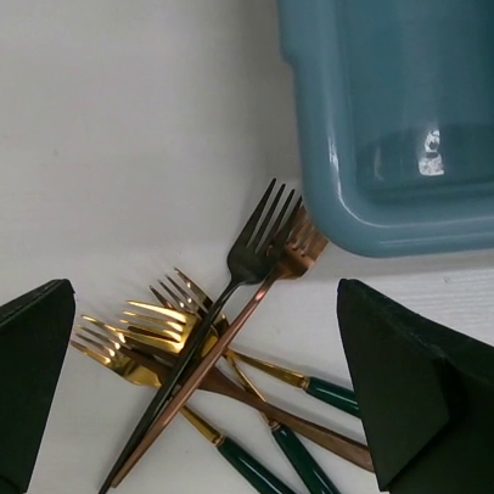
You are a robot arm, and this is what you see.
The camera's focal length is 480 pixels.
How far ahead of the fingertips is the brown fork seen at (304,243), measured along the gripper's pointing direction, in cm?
That'd be 8.6 cm.
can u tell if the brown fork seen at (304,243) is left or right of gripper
Easy: right.
